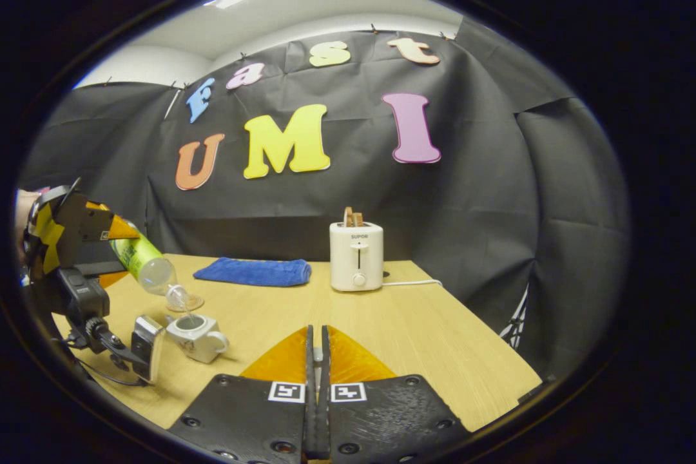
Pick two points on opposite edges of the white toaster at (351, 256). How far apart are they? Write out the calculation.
Actual span ≈ 12.1 cm
Endpoints: (330, 256), (383, 256)
Apparent span = 383 - 330 = 53 px
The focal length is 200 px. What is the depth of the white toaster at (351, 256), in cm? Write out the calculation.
Distance = focal length * actual span / apparent span = 200 * 12.1 / 53 = 45.7 cm
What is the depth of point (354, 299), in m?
0.423
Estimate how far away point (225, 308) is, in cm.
37.1
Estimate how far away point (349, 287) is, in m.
0.460
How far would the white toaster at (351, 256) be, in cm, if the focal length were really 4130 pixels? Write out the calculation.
Distance = focal length * actual span / apparent span = 4130 * 12.1 / 53 = 942.9 cm
